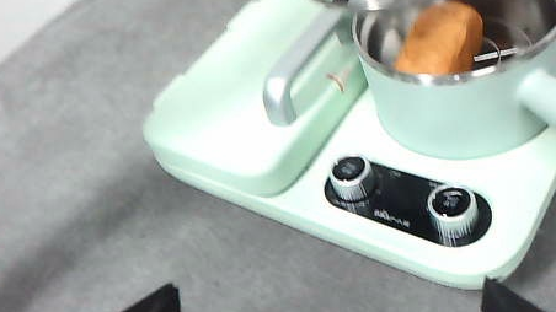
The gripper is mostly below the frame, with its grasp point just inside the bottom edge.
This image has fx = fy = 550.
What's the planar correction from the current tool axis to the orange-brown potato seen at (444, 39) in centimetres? right 8.1 cm; up 1.4 cm
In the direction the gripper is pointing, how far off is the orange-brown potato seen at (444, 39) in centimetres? 29.7 cm
